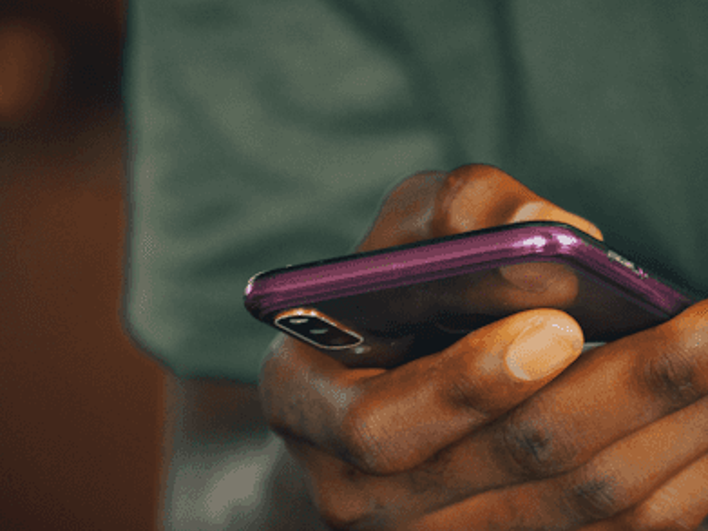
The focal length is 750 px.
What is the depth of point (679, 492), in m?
0.207
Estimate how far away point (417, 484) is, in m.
0.201
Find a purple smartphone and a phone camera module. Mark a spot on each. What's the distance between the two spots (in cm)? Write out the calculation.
Purple smartphone: at (462, 292), depth ≈ 15.7 cm
Phone camera module: at (317, 330), depth ≈ 17.4 cm
Offset in the image plane ≈ 3.4 cm
Depth offset = 17.4 − 15.7 = 1.7 cm
Distance = √(offset in the image plane² + depth offset²) = √(3.4² + 1.7²) = 3.8 cm
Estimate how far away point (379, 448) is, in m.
0.187
